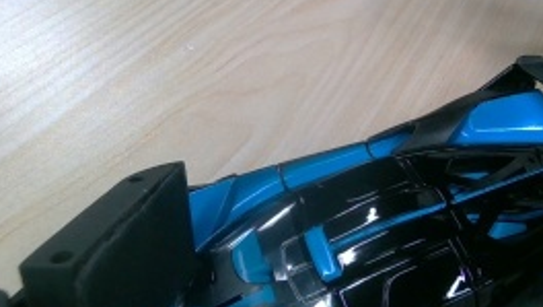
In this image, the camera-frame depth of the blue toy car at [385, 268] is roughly 8.5 centimeters.
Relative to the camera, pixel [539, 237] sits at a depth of 9.1 centimeters.
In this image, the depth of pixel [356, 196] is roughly 9.6 centimeters.
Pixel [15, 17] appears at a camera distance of 20.2 centimeters.
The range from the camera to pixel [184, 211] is 9.0 centimeters.
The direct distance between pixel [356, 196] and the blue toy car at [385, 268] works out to 1.8 centimeters.
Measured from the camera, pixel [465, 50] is 17.0 centimeters away.
